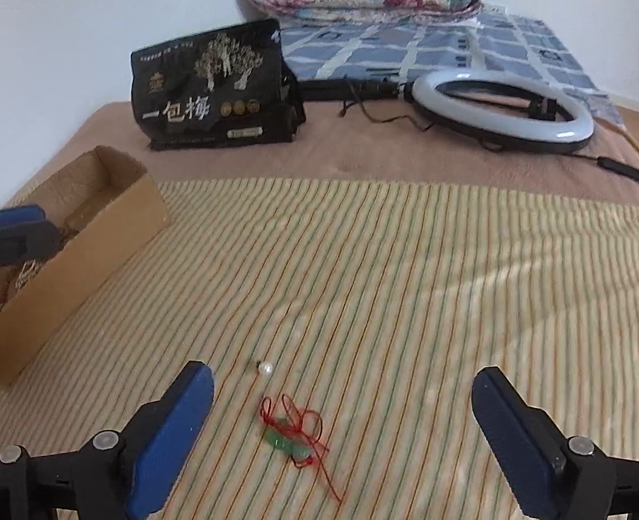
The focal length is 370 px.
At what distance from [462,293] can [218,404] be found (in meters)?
0.179

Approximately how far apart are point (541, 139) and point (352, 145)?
0.700ft

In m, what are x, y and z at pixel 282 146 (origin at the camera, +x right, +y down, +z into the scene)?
(-0.045, -0.136, 0.431)

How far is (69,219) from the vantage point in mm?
385

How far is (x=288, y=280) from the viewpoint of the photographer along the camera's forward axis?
0.911ft

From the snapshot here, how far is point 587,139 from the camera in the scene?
13.40 inches

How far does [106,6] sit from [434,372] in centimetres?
91.1

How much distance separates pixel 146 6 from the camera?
0.682 m

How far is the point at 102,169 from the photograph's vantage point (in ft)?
1.332

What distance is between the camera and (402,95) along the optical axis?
48.3 cm

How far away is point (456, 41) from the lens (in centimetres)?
75.5

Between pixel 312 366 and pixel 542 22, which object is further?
pixel 542 22

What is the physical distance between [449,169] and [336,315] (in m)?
0.204

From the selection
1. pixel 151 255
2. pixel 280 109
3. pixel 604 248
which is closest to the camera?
pixel 604 248

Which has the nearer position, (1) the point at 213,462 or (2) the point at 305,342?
(1) the point at 213,462

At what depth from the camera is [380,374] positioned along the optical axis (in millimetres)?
215

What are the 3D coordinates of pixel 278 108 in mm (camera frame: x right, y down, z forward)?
(-49, -174, 403)

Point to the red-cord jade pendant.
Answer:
[291,433]
